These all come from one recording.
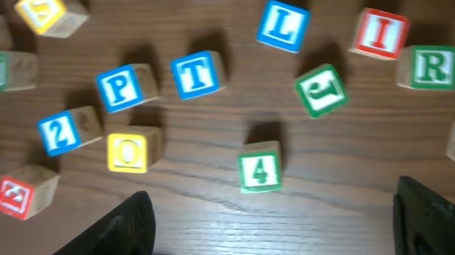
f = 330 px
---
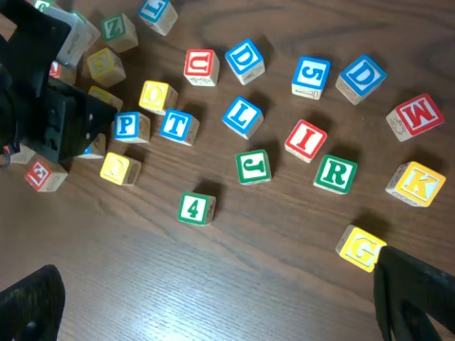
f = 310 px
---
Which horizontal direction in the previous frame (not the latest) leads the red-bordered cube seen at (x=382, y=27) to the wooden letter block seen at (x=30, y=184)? Left
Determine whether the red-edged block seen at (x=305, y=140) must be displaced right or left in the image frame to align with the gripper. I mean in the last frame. Left
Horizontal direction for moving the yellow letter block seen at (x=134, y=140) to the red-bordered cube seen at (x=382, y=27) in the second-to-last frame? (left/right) Right
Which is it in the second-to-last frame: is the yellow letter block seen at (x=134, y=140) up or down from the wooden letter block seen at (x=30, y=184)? Up
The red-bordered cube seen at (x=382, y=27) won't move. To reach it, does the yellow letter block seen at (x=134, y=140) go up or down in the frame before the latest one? Up
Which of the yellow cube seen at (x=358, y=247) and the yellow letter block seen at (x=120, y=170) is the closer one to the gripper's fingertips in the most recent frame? The yellow cube
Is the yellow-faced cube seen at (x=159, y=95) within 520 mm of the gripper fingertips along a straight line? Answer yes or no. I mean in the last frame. Yes
